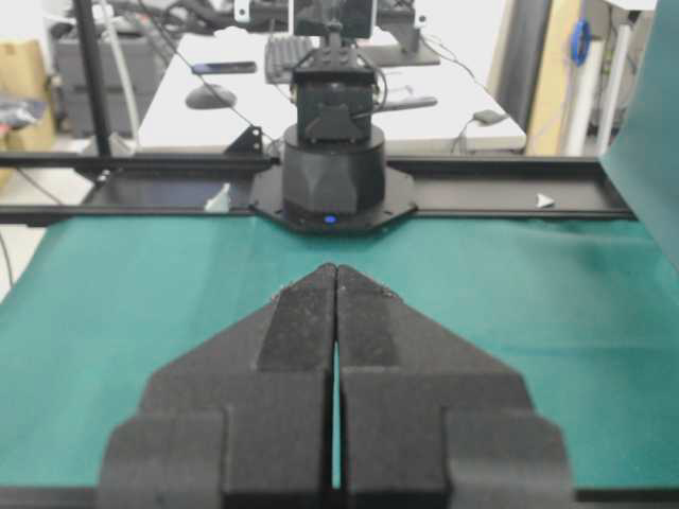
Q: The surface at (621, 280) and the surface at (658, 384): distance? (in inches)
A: 6.7 inches
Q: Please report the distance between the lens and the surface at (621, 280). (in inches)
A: 28.3 inches
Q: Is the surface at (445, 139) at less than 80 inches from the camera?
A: yes
